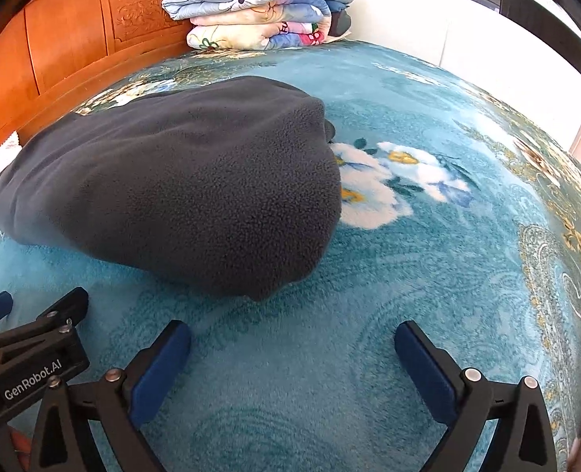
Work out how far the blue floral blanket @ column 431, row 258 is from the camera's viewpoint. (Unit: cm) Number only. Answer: 13.0
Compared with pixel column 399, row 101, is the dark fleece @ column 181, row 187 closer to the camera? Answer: yes
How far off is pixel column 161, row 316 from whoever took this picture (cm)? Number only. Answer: 10.8
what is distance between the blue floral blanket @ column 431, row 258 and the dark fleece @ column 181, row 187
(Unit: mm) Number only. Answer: 139
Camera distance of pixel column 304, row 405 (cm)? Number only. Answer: 8.4
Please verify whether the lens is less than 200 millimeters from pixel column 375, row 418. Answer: yes
